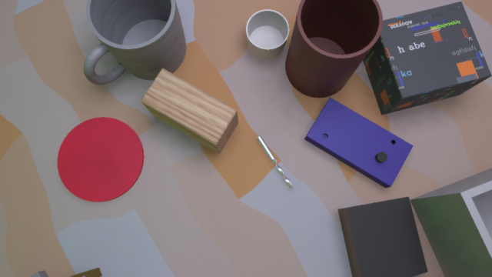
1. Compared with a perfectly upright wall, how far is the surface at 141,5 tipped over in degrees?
3°
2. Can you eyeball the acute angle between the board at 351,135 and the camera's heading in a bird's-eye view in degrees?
57°
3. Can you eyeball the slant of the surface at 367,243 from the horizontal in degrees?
25°
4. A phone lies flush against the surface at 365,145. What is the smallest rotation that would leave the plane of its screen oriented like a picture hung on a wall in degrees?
90°
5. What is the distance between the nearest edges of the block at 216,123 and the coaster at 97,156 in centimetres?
2.6 cm
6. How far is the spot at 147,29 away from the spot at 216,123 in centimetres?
15.7 cm
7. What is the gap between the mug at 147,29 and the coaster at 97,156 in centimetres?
3.6 cm
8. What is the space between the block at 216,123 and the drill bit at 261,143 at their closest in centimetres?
2.5 cm
